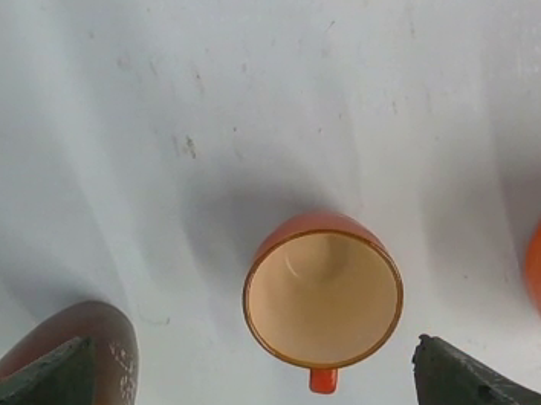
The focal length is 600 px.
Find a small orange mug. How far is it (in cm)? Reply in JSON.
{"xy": [323, 289], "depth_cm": 28.5}
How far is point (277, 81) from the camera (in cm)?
25.5
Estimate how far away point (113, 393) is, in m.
0.249
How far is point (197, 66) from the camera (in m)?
0.254
